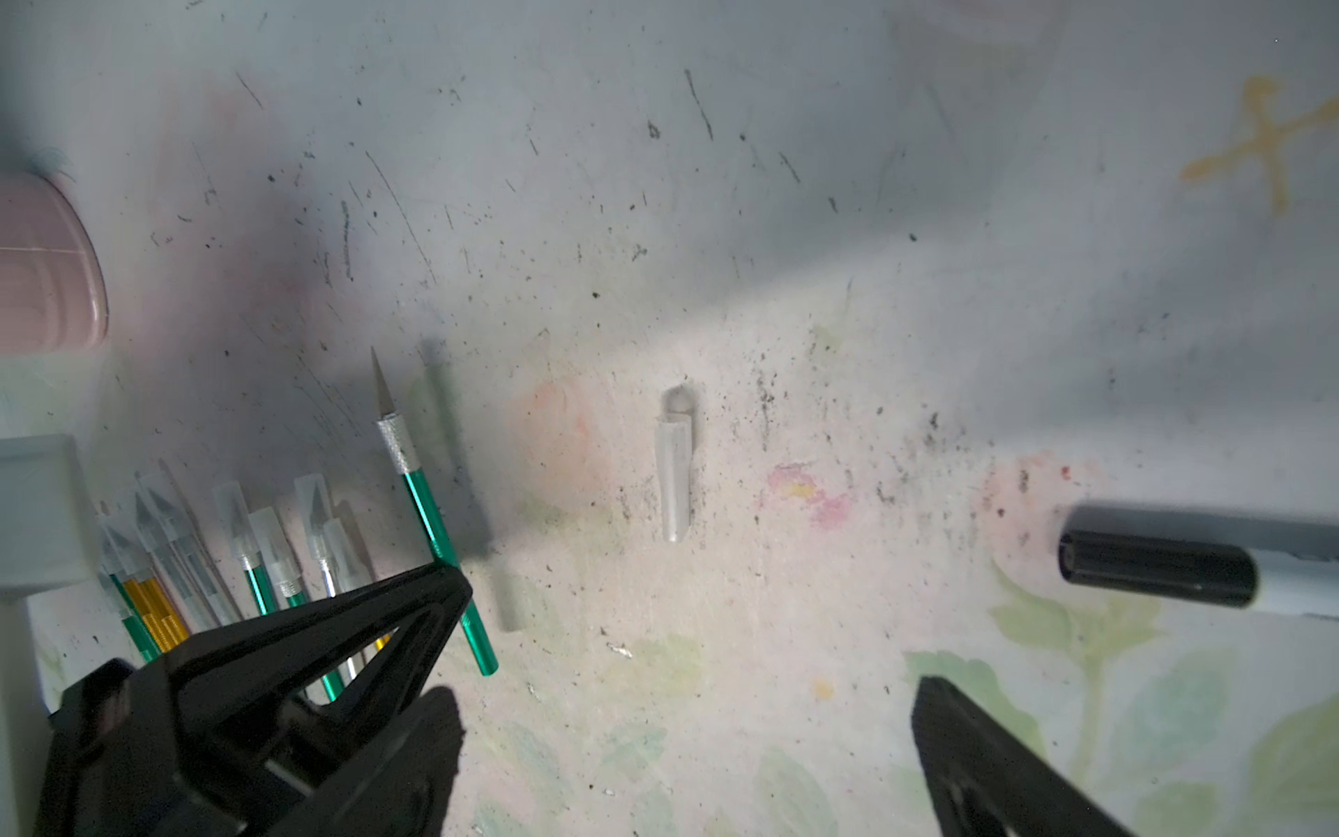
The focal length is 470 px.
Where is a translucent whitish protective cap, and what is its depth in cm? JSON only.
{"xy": [676, 423], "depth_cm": 16.3}
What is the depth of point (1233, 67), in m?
0.098
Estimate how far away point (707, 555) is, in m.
0.173
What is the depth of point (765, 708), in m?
0.181
